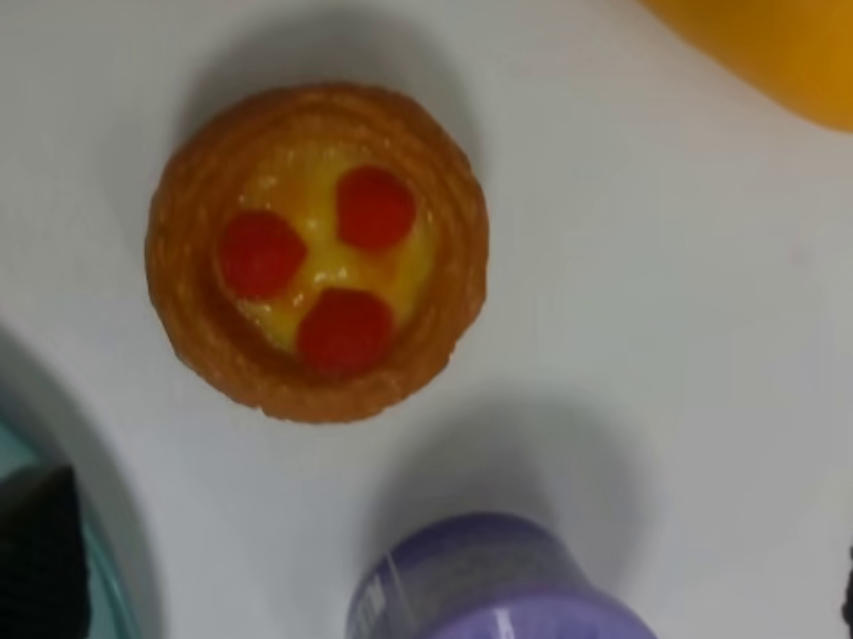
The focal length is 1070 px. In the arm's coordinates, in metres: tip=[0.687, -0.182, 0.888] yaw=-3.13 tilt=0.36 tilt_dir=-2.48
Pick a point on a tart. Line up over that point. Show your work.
Tart: pixel (314, 250)
Where the gripper would land: (325, 336)
Gap right in the picture ~ -0.002 m
Gap up in the picture ~ 0.017 m
Picture right, in the arm's axes = (cos(yaw), sin(yaw)) = (cos(-3.13), sin(-3.13)) = (-1.000, -0.012)
Picture up, in the arm's axes = (-sin(yaw), cos(yaw)) = (0.012, -1.000)
Move = gap right * picture right + gap up * picture up = -0.002 * (-1.000, -0.012) + 0.017 * (0.012, -1.000) = (0.002, -0.017) m
Target = tip + move = (0.687, -0.182) + (0.002, -0.017) = (0.689, -0.199) m
Distance to move = sqrt(0.002**2 + (-0.017)**2) = 0.017 m
Lined up before the move (within 0.02 m)? 0.017 < 0.02, so yes
